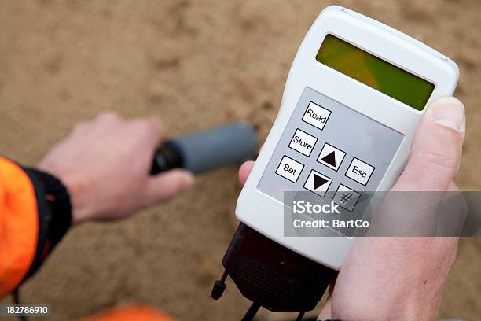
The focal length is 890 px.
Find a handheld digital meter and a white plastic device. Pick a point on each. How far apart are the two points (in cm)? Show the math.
Handheld digital meter: pixel (331, 149), depth ≈ 49.2 cm
White plastic device: pixel (351, 100), depth ≈ 48.2 cm
Difference across the image ≈ 2.9 cm
Depth difference = 49.2 − 48.2 = 1.0 cm
Straight-line distance = √(difference across the image² + depth difference²) = √(2.9² + 1.0²) = 3.1 cm
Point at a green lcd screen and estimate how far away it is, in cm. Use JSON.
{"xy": [374, 72], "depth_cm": 47.8}
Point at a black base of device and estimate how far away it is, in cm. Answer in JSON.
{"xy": [272, 273], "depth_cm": 49.3}
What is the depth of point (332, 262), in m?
0.485
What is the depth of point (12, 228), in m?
0.555
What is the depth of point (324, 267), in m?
0.493
